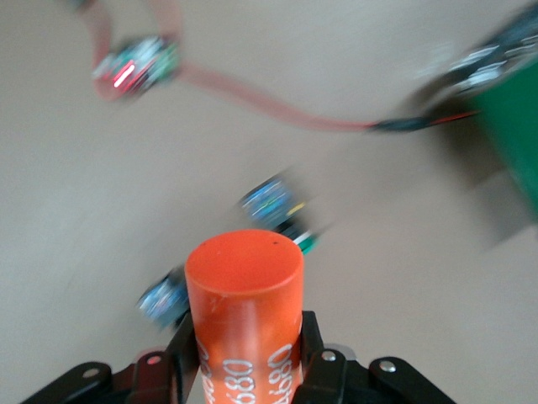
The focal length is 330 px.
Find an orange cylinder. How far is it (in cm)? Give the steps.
Pixel: (244, 273)
Edge pixels: (192, 316), (301, 316)
Apparent size = 301 − 192 = 109 px
Physical size ≈ 4.3 cm
Distance = focal length × physical size / apparent size = 330 × 4.3 / 109 = 13.0 cm
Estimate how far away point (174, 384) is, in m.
0.108
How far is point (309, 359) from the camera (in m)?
0.118
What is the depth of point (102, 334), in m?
0.363
